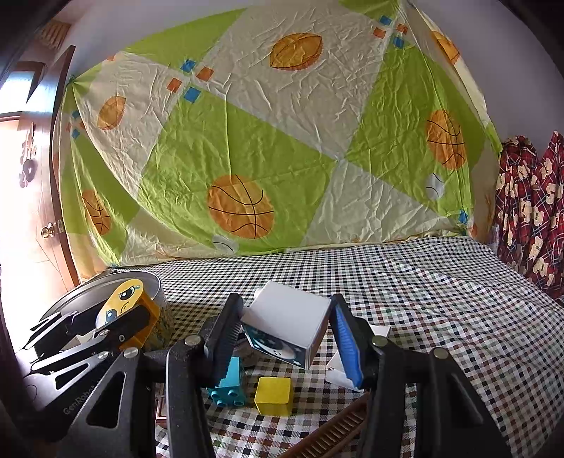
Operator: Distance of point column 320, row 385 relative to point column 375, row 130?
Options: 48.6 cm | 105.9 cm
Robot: 48.6 cm
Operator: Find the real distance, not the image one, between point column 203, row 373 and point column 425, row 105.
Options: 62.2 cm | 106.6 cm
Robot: 62.2 cm
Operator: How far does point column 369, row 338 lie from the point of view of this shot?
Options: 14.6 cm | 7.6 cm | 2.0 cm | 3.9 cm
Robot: 7.6 cm
